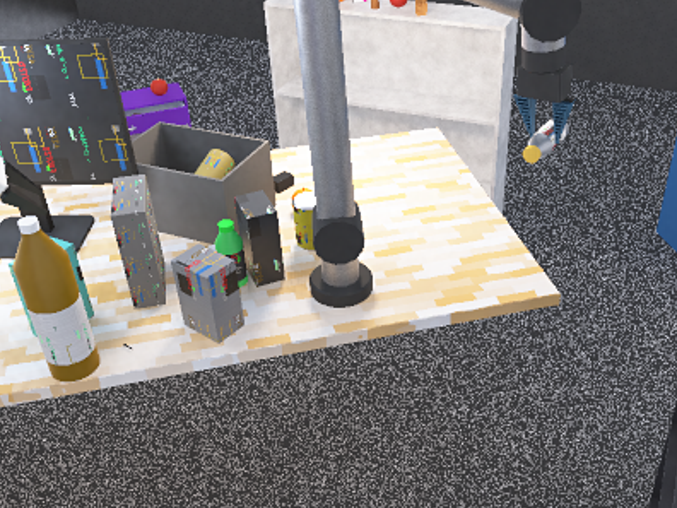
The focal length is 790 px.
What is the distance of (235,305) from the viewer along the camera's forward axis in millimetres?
1492

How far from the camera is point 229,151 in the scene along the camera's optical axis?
6.129 feet

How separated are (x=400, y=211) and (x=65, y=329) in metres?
0.813

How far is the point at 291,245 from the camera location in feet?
5.765

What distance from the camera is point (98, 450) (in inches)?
90.30

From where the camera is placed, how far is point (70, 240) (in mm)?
1803

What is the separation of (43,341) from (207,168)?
0.562 meters

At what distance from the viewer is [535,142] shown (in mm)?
1415

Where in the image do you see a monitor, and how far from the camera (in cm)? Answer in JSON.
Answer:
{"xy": [12, 115], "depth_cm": 166.1}

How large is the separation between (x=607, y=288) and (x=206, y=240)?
5.310 feet

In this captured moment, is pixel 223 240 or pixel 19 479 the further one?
pixel 19 479

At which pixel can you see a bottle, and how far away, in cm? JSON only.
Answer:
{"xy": [55, 303], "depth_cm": 133.6}

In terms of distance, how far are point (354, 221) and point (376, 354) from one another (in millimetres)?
1156

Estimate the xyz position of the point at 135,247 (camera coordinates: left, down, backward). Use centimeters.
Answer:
(38.4, -1.3, -151.9)

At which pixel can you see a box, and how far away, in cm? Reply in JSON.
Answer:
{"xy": [260, 238], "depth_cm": 157.7}

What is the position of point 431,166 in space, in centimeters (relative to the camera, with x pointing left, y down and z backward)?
(-23.9, -22.4, -202.5)

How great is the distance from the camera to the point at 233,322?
150.5 centimetres

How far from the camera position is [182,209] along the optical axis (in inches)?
69.25
